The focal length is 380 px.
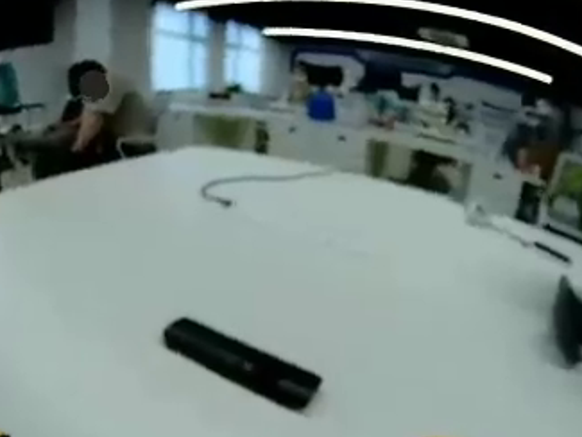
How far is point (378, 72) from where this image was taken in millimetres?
5004

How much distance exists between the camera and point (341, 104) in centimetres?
344.1

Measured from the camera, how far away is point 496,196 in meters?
2.409

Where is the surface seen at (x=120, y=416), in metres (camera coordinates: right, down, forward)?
(-0.121, 0.147, 0.233)

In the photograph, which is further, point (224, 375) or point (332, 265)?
point (332, 265)

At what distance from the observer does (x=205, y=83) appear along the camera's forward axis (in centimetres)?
498.1

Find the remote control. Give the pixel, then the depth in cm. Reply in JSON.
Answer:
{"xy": [242, 362], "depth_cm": 30.0}

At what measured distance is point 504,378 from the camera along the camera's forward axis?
336 mm

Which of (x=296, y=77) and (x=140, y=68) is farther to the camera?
(x=296, y=77)

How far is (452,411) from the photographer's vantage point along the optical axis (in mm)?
290

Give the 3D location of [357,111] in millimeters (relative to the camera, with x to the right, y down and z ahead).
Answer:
(625, -960, 3323)

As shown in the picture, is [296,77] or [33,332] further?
[296,77]

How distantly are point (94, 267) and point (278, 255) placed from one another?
256mm

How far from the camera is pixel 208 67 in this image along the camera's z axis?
195.14 inches

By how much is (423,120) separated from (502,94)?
1384 millimetres

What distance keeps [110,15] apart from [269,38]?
2.742 m

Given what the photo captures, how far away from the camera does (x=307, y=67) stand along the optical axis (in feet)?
17.281

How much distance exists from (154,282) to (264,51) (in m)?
5.536
